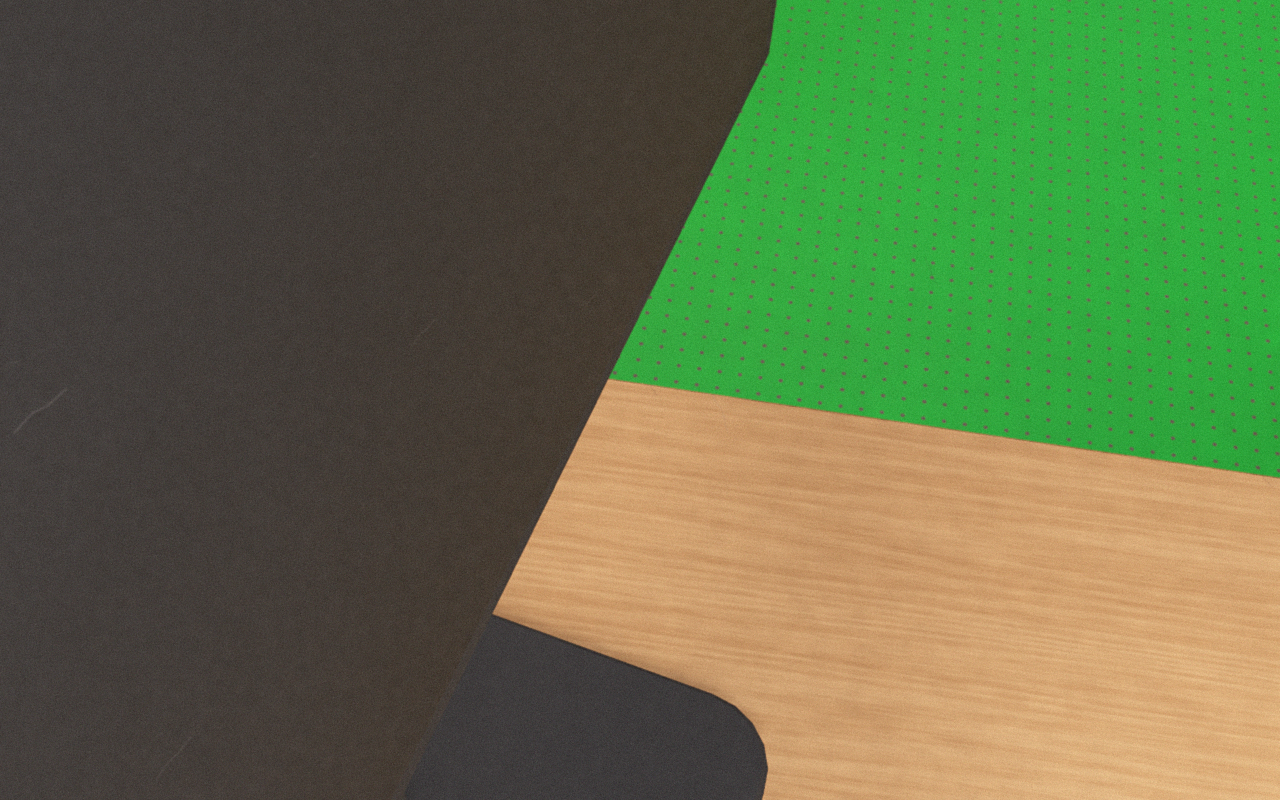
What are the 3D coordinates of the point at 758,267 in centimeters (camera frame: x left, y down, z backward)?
(-11.0, -12.3, -162.6)

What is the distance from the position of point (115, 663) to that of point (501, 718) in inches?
11.97

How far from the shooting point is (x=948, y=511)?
2.003 ft

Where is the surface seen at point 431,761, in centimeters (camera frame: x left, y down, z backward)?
(6.3, 11.0, -53.4)

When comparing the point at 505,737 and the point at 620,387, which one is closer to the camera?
the point at 505,737

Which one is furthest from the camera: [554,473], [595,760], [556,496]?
[556,496]

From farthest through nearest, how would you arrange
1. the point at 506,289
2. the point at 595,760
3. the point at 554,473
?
the point at 595,760, the point at 554,473, the point at 506,289

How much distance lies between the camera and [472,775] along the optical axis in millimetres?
532

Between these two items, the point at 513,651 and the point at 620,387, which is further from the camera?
the point at 620,387

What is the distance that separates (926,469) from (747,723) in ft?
0.412

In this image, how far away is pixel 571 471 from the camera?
61.2cm

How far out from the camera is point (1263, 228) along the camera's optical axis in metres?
1.687

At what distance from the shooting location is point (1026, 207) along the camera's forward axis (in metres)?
1.688

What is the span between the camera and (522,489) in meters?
0.457

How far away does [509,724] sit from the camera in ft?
1.781

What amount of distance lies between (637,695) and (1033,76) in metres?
1.377

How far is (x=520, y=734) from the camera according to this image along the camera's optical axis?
0.541m

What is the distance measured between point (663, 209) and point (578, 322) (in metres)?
0.073

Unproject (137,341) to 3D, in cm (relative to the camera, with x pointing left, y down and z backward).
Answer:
(6.4, -0.7, -22.3)

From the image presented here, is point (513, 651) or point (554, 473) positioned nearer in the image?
point (554, 473)

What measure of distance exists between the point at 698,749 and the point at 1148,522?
186 millimetres

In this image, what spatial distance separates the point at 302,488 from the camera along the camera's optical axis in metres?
0.298

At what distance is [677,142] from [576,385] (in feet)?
0.261
